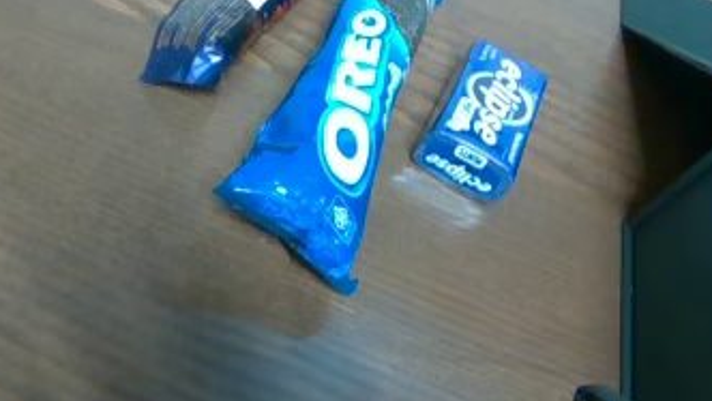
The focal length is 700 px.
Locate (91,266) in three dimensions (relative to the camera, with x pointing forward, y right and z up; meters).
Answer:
(0.222, -0.088, -0.022)

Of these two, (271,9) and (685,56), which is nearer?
(271,9)

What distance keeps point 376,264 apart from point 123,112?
0.115 m

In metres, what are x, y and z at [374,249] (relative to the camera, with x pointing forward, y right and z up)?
(0.272, 0.006, -0.019)

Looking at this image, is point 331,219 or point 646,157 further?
point 646,157

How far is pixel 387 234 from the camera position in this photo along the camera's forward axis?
0.279m

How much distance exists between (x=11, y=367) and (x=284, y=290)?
0.094 metres

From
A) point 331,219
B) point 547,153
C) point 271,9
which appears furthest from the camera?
point 547,153

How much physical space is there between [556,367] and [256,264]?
117 millimetres

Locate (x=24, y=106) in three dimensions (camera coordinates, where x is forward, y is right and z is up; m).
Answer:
(0.248, -0.126, 0.036)

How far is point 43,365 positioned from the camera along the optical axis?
199mm

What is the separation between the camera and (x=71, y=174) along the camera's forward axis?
23.9 centimetres

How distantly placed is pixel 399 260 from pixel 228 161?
0.250ft

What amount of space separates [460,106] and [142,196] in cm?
13.9

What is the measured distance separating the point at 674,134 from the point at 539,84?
0.102 meters

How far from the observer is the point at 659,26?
1.484ft

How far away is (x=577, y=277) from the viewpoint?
11.96 inches

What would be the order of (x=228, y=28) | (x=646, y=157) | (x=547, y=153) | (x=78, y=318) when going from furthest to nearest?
(x=646, y=157) → (x=547, y=153) → (x=228, y=28) → (x=78, y=318)

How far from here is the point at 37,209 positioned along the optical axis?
22.6 centimetres

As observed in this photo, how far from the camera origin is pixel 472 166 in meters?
0.297

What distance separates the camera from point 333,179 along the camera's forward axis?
0.237 metres

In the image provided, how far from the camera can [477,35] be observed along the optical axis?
381 mm
